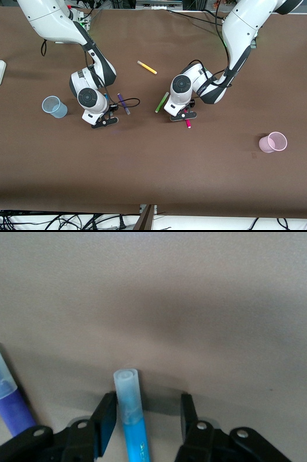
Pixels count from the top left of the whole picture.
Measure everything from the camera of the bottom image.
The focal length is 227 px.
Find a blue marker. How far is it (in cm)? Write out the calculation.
Position in the image: (133, 423)
Edges: (121, 419), (143, 415)
Span in pixels = sqrt((143 - 121)**2 + (419 - 415)**2) = 22 px
Physical span ~ 1.5 cm
Depth = focal length * physical span / span in pixels = 227 * 1.5 / 22 = 15.5 cm
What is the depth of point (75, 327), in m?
0.142
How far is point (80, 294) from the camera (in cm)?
13.5
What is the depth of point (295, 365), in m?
0.147
